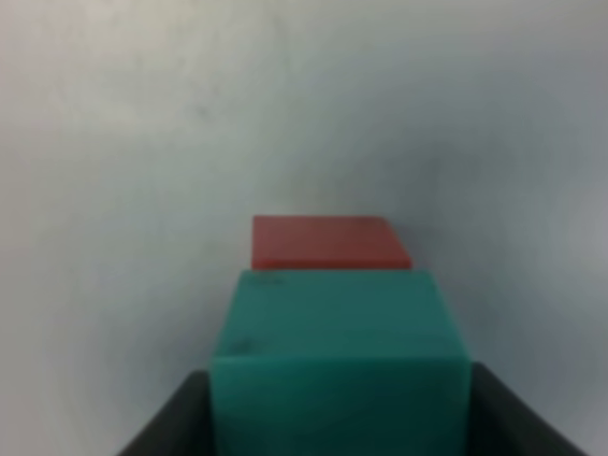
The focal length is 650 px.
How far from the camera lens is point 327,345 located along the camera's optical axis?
0.385ft

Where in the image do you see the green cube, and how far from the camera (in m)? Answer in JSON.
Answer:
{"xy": [338, 358], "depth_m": 0.113}

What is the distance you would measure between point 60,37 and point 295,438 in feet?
0.397

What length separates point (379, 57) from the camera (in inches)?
7.25

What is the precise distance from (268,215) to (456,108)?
0.206 ft

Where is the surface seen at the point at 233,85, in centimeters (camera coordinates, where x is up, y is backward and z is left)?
(3.9, -18.1, 1.9)

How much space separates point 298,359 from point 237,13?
0.340 feet

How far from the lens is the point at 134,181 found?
0.608 feet

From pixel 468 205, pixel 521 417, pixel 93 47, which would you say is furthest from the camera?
pixel 468 205

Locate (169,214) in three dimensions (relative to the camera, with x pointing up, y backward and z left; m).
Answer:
(0.004, -0.189, 0.039)

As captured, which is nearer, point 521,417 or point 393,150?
point 521,417

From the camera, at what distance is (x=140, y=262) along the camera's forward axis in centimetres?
19.2

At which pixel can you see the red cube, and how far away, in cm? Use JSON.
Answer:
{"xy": [330, 243], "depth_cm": 17.0}

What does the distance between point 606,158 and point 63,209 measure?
16.0 centimetres

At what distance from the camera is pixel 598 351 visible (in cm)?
21.8

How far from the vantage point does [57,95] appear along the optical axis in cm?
17.7

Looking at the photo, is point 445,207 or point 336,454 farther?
point 445,207

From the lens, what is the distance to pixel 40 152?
180 millimetres

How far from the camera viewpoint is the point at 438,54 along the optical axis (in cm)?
18.6
